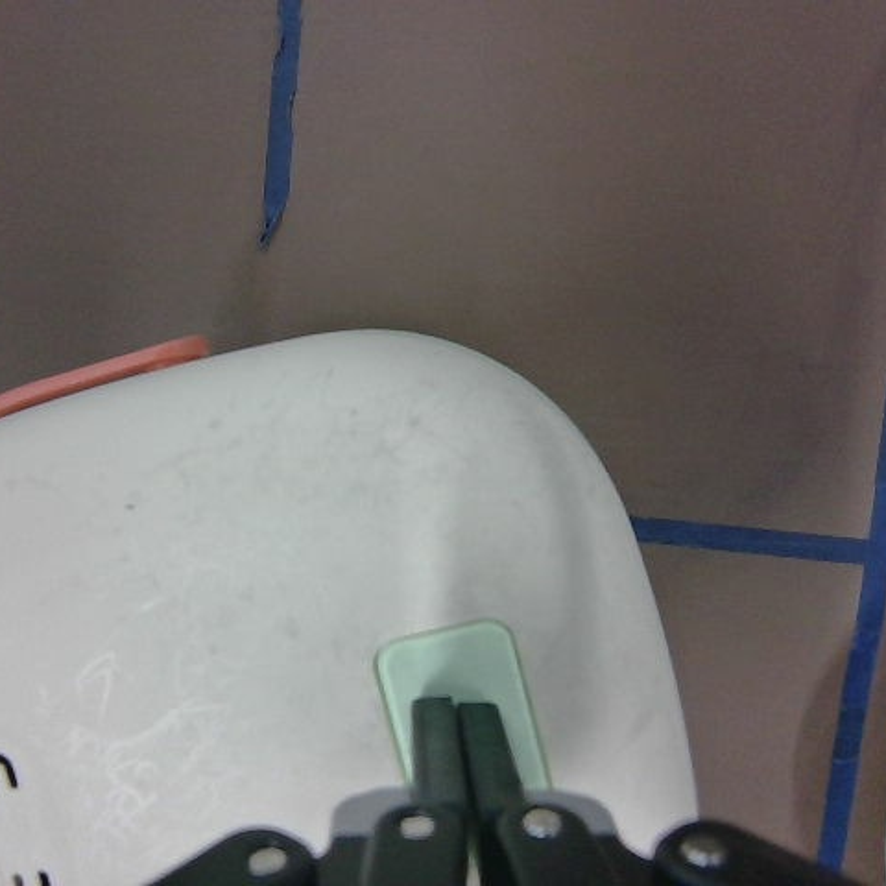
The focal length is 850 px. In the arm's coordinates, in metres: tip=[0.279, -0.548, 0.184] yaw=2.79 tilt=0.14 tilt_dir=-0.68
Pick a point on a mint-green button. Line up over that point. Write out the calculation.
Mint-green button: pixel (436, 669)
Where the gripper would land: (485, 564)
Offset right in the image: about -0.004 m
Offset up in the image: about 0.017 m (measured in the arm's xy plane; from this camera angle, the point appears below the landing spot)
Image right, in the arm's axes = (cos(yaw), sin(yaw)) = (cos(2.79), sin(2.79)) = (-0.939, 0.344)
Image up, in the arm's axes = (-sin(yaw), cos(yaw)) = (-0.344, -0.939)
Move = offset right * image right + offset up * image up = -0.004 * (-0.939, 0.344) + 0.017 * (-0.344, -0.939) = (-0.002, -0.017) m
Target = tip + move = (0.279, -0.548) + (-0.002, -0.017) = (0.277, -0.565) m
Distance to move = sqrt((-0.002)^2 + (-0.017)^2) = 0.017 m
Lined up to begin with (within 0.02 m)? 0.017 < 0.02, so yes
